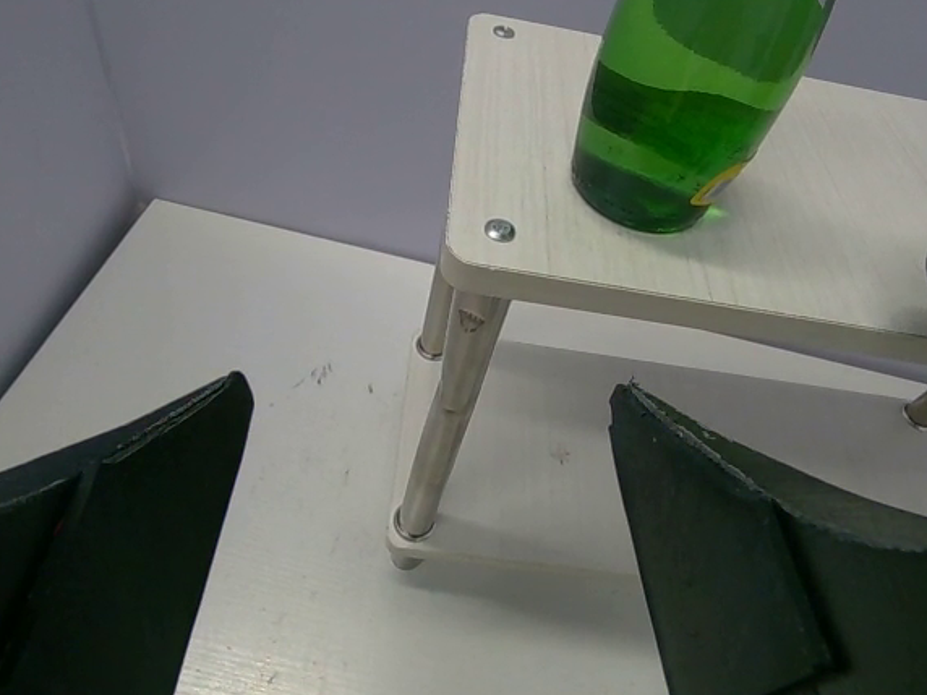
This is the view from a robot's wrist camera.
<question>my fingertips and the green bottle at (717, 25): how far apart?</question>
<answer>Around 14.2 cm, I'd say.</answer>
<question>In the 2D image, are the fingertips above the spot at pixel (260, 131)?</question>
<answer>No.</answer>
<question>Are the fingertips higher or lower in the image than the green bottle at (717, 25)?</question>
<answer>In the image, the fingertips appear lower than the green bottle at (717, 25).</answer>
